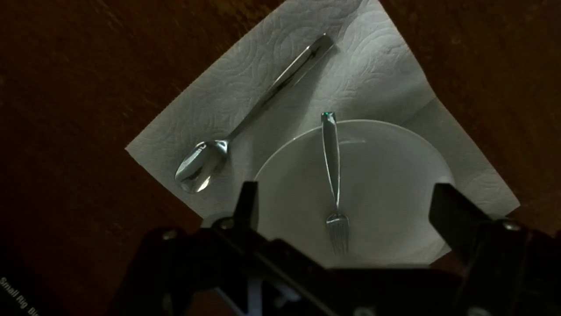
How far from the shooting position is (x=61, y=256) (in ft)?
1.301

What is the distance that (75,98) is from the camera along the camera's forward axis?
1.028 ft

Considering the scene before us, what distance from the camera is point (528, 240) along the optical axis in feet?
0.357

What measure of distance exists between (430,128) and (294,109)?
0.451 feet

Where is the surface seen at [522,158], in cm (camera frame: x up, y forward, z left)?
(0.1, 33.9, -25.3)

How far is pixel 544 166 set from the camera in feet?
1.126

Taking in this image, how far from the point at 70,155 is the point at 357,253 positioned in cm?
33.3

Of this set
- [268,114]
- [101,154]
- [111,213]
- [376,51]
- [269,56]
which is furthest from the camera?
[111,213]

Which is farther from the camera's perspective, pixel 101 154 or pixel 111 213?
pixel 111 213

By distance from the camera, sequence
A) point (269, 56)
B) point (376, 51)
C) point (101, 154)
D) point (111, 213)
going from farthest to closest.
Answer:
1. point (111, 213)
2. point (101, 154)
3. point (269, 56)
4. point (376, 51)

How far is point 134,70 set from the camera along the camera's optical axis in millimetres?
302

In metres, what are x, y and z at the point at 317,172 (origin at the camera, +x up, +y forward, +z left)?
(-0.013, 0.326, -0.035)

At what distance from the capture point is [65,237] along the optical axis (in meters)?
0.384

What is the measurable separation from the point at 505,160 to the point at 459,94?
0.095 metres

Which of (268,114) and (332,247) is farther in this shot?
(332,247)

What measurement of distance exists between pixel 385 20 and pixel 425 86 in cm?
7.5

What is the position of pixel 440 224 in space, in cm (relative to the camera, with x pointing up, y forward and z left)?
(-3.1, 15.1, -7.4)

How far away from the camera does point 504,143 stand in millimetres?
332

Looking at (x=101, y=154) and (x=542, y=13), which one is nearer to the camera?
(x=542, y=13)

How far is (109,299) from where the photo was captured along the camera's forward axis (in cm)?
42.7

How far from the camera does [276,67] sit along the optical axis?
298 millimetres

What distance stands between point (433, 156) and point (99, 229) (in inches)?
14.81

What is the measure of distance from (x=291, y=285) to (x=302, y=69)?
0.248 m
